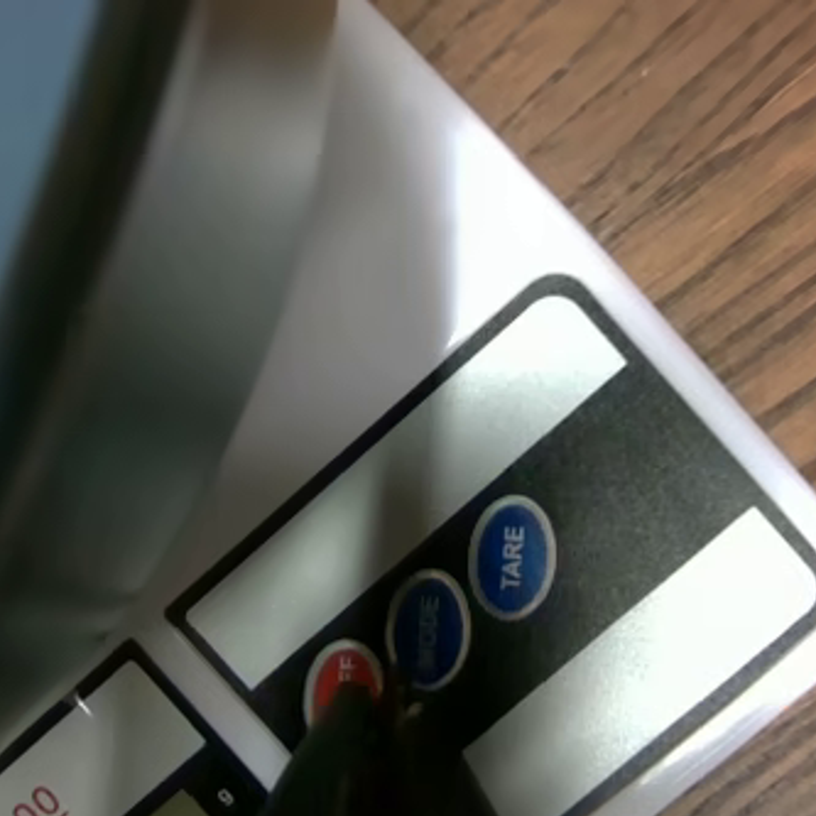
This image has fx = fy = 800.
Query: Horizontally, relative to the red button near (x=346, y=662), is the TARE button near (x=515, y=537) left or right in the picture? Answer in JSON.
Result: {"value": "right"}
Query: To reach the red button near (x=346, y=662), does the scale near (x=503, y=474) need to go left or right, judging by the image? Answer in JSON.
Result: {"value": "left"}
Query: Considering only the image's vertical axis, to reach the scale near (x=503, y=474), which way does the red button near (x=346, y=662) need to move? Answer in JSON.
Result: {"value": "up"}
